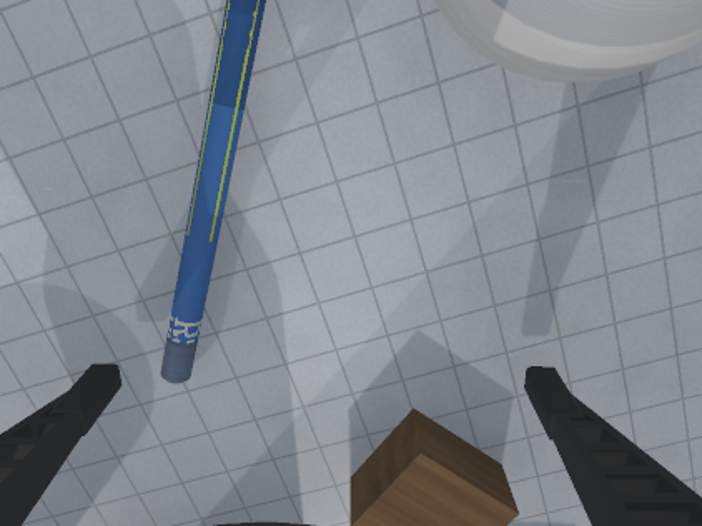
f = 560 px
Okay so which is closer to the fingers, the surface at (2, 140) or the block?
block
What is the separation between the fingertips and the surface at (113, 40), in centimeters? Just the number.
9.1
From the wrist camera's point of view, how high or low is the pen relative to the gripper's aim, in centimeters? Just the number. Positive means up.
+5.4
